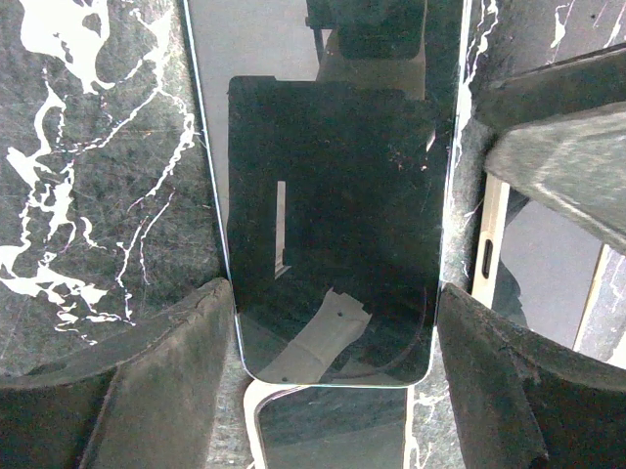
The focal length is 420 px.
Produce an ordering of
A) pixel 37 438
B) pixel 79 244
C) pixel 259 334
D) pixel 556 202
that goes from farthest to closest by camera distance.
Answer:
pixel 259 334, pixel 79 244, pixel 556 202, pixel 37 438

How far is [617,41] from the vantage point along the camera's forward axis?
164 mm

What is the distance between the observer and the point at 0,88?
4.24 inches

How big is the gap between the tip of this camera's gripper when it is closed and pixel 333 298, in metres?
0.004

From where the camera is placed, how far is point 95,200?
0.412ft

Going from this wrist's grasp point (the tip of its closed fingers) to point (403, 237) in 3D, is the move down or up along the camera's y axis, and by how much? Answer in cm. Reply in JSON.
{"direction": "up", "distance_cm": 1.8}

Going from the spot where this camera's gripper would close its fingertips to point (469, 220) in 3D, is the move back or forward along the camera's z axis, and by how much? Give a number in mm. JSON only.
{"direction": "forward", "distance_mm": 29}

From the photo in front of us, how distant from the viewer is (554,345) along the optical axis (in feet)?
0.276

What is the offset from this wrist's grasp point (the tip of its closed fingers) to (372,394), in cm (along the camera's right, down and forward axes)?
(2.0, 5.4, 4.3)

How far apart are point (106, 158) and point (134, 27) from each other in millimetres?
36

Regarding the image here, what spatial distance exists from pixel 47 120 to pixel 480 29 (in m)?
0.136

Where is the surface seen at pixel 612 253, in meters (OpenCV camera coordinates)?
(0.169, 0.011, 0.225)

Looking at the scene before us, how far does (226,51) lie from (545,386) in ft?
0.363

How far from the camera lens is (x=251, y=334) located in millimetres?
158

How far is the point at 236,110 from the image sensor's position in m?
0.125

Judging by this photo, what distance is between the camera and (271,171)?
133 mm

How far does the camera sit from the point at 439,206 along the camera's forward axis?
136 mm

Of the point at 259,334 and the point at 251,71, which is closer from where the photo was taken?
the point at 251,71

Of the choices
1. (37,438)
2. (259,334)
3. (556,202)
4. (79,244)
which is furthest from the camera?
(259,334)

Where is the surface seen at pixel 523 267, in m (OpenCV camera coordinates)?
(0.104, 0.016, 0.200)

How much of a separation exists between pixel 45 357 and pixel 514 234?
0.189 meters

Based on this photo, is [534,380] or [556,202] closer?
[534,380]

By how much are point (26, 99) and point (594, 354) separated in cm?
32.2

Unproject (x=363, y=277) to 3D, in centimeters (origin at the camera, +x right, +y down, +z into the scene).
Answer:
(1.8, 1.5, 14.6)

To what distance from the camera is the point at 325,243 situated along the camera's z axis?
0.466 ft

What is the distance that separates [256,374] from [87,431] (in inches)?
4.10
